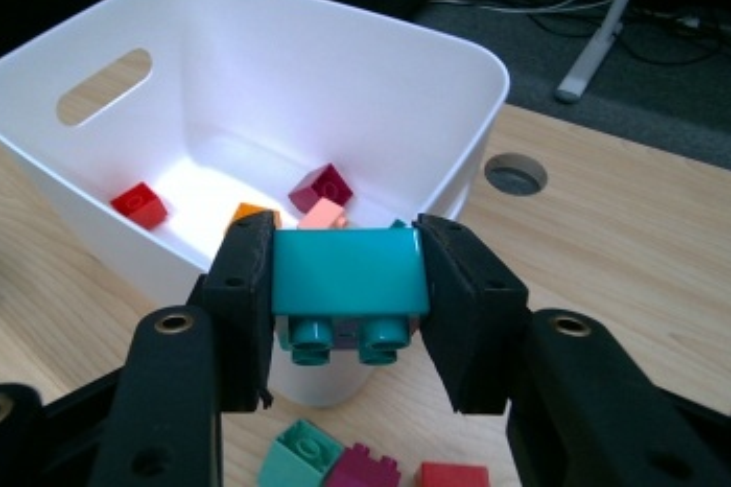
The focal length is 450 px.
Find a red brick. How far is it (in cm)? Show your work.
Pixel: (138, 203)
Opposite edges: (126, 192), (159, 225)
Span in pixels = sqrt((159 - 126)**2 + (225 - 192)**2) = 47 px
Real span ~ 3.9 cm
Depth = focal length * real span / span in pixels = 450 * 3.9 / 47 = 37.3 cm
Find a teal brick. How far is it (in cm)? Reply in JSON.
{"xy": [347, 270], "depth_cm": 9.9}
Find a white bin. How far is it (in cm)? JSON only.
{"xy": [410, 101], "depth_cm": 27.9}
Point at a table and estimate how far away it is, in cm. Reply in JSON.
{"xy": [598, 237], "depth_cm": 33.1}
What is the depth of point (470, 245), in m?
0.090
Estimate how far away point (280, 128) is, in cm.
37.7
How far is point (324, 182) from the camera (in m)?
0.348
